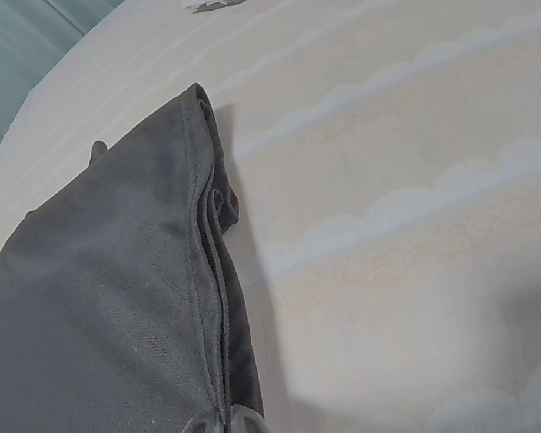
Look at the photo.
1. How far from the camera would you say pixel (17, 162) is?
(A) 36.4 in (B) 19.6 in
B
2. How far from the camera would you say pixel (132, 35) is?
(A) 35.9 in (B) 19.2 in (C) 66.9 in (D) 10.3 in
B
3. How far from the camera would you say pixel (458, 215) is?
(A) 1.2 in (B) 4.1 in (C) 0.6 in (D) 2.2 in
B
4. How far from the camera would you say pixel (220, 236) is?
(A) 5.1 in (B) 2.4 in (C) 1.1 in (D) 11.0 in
A
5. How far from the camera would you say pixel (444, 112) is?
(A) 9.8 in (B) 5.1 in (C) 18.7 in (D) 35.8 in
B
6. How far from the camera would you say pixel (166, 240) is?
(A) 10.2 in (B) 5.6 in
B
